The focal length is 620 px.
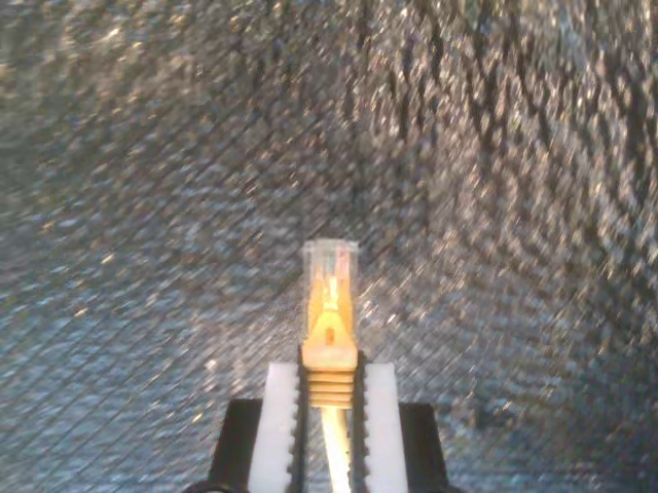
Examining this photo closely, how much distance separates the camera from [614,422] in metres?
0.302

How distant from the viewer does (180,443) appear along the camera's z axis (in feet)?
0.648

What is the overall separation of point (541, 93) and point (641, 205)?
6.9cm

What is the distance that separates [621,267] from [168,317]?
20.6 cm

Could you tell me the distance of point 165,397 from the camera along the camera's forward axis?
0.286 meters

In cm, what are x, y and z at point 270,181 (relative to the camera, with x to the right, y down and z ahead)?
(-2.8, -2.7, 27.0)

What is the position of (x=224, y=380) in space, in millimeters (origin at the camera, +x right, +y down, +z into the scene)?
(-51, 62, 286)

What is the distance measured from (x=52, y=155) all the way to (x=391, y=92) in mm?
143

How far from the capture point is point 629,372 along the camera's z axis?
29.7cm

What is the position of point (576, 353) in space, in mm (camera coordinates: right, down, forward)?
(112, 51, 295)

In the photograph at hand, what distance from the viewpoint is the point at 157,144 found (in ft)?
0.867

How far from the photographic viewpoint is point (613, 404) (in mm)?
300

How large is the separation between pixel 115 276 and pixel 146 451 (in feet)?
0.271

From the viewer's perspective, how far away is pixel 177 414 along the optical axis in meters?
0.287

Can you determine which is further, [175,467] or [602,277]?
[602,277]

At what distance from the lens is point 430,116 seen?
10.48 inches

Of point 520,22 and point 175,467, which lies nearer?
point 175,467

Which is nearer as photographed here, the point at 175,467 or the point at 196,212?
the point at 175,467

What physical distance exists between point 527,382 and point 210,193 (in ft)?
0.560

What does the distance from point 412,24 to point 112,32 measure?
0.121m

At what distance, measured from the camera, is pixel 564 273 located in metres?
0.286
